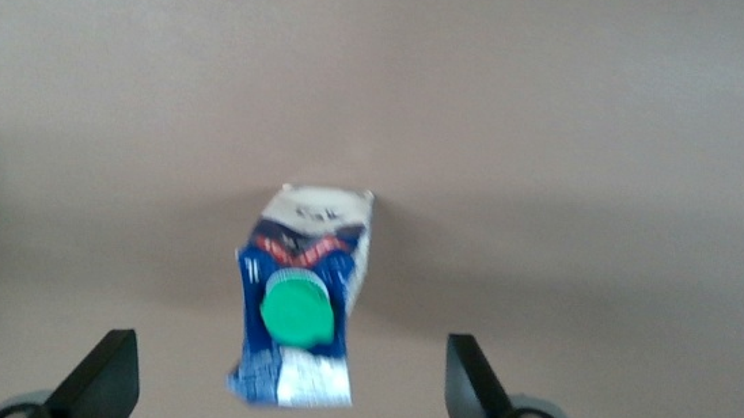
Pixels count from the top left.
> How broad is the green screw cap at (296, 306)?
3.3 cm
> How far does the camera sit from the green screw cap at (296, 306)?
24.2 cm
